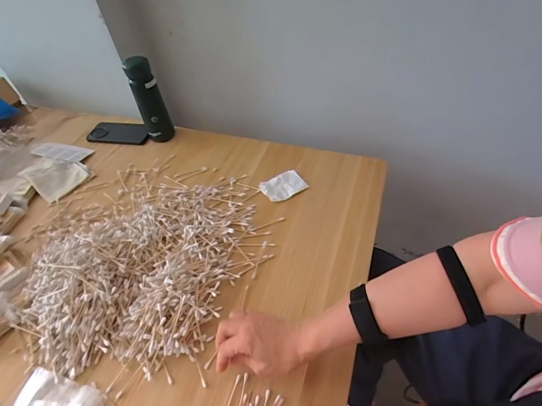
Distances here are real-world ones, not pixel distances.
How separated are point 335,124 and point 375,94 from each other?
0.447 ft

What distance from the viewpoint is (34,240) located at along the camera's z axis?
1.957ft

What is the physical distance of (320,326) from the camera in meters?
0.372

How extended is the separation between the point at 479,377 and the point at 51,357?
58.3cm

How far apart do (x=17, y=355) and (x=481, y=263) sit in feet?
2.024

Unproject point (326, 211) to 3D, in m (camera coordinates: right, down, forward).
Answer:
(0.104, 0.016, 0.593)

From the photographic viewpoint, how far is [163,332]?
445 millimetres

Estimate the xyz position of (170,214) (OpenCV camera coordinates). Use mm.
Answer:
(-190, 22, 603)

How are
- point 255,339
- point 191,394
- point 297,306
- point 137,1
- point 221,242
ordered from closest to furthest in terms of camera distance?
point 255,339 → point 191,394 → point 297,306 → point 221,242 → point 137,1

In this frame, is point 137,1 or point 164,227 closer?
point 164,227

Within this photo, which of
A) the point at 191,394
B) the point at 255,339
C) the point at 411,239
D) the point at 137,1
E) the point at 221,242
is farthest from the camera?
the point at 411,239

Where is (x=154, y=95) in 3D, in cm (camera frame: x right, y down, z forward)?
(-25.1, -23.3, 68.5)

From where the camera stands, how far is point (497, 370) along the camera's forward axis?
0.412 meters

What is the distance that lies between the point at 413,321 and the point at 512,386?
0.629 feet

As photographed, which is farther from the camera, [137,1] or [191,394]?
[137,1]

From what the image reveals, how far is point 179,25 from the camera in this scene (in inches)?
27.29

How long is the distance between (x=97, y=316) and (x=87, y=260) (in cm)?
9.5

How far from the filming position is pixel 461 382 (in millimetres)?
421

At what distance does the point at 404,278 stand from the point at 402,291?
0.014 m

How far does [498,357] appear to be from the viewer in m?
0.418

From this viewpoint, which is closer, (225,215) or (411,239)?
(225,215)

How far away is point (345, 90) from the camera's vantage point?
610 mm

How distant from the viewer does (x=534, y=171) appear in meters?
0.623
